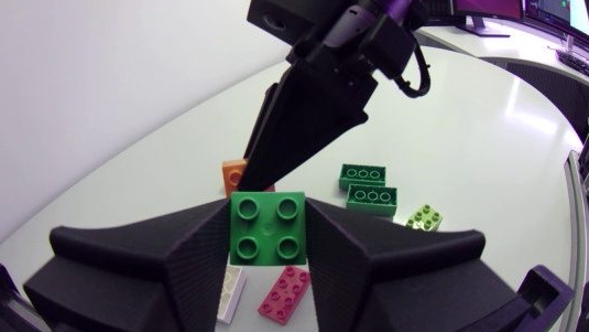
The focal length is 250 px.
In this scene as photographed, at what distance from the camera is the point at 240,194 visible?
0.108 metres

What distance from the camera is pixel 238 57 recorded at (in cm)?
70.5

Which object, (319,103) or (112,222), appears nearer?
(319,103)

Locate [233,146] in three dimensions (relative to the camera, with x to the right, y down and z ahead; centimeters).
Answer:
(-11.4, -3.7, 46.2)

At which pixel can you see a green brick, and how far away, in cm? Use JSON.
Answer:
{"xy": [269, 222], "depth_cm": 10.6}

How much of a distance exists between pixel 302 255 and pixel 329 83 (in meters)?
0.078

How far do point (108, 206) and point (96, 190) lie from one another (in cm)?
8.5

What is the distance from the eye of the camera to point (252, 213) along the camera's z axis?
4.19 inches

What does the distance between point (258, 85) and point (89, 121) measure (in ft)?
1.522

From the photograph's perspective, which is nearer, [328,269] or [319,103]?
[328,269]

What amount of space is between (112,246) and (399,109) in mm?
518

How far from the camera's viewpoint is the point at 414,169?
347 mm

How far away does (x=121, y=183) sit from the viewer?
0.416m

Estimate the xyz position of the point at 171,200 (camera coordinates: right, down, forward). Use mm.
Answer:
(-198, 60, 370)

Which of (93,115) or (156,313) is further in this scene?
(93,115)

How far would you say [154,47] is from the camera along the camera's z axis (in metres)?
0.500

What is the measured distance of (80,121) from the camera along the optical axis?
418 millimetres

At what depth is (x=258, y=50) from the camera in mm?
749
